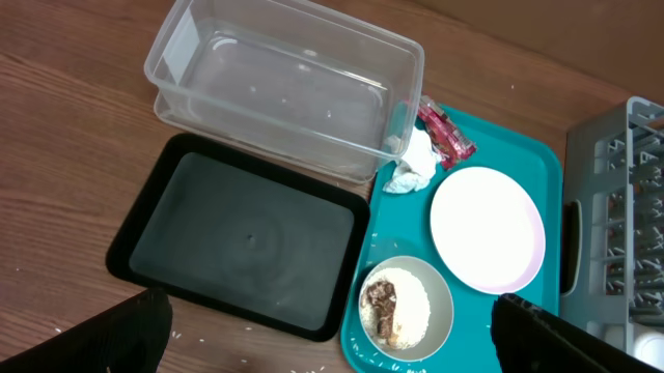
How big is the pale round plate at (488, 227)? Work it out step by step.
Physical size ≈ 18.9 cm
Edges: (458, 170), (517, 289)
Size in pixels = √((517 − 458)² + (289 − 170)²) = 133 px
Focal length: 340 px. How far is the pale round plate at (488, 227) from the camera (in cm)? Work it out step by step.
Depth = focal length × physical size / size in pixels = 340 × 18.9 / 133 = 48.3 cm
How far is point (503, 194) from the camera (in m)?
0.521
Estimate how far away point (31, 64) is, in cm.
44.2
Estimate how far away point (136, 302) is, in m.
0.080
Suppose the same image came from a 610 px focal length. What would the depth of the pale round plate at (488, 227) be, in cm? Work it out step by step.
Depth = focal length × physical size / size in pixels = 610 × 18.9 / 133 = 86.7 cm
